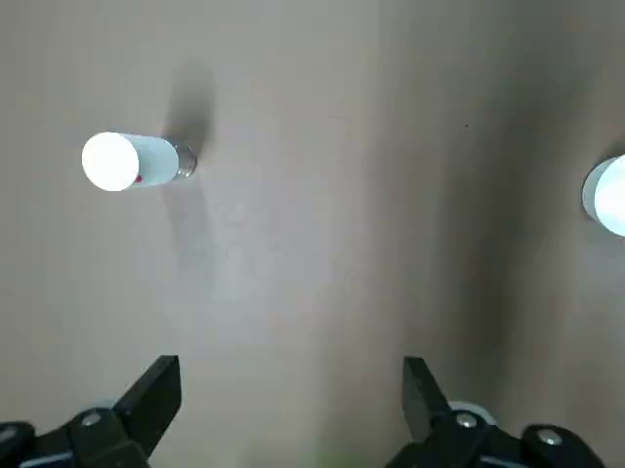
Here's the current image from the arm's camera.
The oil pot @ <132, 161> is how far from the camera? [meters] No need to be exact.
approx. 0.38 meters

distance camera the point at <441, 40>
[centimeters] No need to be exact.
approx. 52 centimeters

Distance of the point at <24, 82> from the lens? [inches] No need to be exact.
approx. 21 inches

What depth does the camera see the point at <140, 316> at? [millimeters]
approx. 607 millimeters

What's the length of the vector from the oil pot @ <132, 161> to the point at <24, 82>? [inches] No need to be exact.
approx. 12 inches

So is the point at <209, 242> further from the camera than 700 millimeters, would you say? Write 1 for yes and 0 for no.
0

